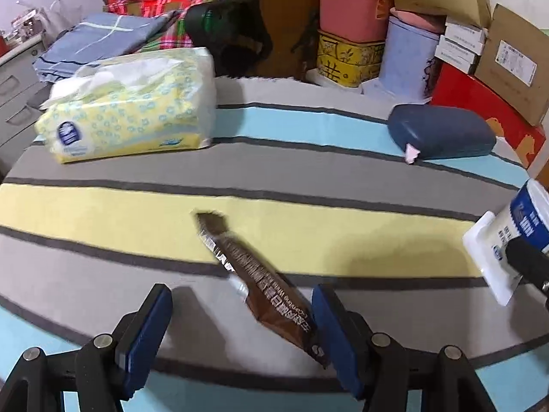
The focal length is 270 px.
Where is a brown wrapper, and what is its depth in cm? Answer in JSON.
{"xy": [260, 287], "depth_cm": 11.4}
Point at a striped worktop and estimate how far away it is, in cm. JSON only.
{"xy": [84, 201], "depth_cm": 15.8}
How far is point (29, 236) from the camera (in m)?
0.141
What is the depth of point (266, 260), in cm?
13.1
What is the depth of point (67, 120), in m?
0.148
